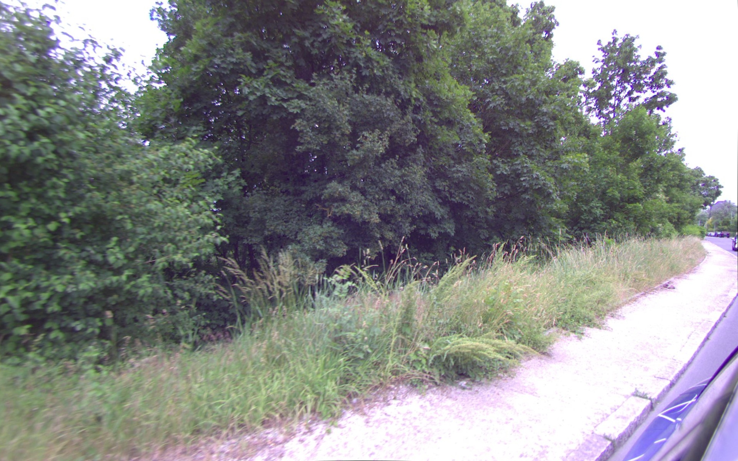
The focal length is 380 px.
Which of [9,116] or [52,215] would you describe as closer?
[9,116]

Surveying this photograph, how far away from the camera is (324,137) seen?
6.19 metres

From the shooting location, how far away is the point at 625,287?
766cm

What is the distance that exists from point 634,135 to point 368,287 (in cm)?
1731

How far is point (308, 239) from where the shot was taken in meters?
6.75

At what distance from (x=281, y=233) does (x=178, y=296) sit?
2.39 metres

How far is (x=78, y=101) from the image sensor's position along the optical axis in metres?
3.30

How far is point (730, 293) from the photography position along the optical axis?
344 inches

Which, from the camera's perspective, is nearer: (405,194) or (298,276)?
(298,276)

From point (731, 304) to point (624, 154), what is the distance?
1427cm

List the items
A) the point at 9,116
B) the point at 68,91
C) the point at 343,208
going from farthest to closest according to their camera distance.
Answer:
the point at 343,208
the point at 68,91
the point at 9,116

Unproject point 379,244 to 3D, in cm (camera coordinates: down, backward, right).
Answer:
(36, -771, 31)

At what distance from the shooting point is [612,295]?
261 inches

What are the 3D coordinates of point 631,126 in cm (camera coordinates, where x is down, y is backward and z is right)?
(-476, -1893, 1326)

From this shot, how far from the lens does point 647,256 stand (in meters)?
10.2

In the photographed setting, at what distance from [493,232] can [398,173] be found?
23.0 feet

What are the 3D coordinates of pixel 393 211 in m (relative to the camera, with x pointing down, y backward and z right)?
(-0.27, -7.61, 0.58)

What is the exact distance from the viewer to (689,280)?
34.5ft

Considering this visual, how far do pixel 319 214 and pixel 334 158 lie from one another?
1627 millimetres

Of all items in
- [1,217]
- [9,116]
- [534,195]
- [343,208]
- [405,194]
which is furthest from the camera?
[534,195]

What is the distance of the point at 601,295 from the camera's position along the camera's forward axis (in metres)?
6.50

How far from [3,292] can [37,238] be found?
0.45 metres
